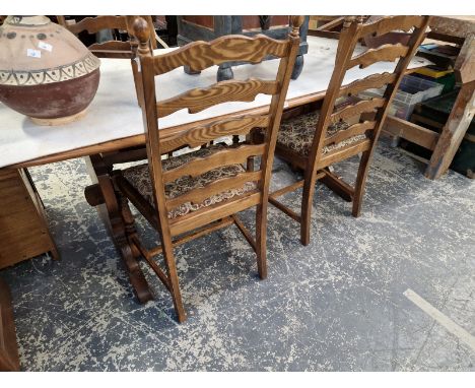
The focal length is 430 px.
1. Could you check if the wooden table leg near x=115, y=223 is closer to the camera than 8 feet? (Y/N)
Y
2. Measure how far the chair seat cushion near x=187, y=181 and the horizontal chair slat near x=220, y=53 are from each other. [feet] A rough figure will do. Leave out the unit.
2
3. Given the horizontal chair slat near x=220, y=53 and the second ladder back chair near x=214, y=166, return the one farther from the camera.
second ladder back chair
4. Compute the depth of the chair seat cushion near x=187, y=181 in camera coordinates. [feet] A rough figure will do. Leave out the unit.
5
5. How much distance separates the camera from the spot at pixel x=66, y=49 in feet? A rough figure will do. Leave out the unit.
4
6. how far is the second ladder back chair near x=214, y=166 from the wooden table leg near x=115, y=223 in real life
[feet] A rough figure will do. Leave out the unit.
2
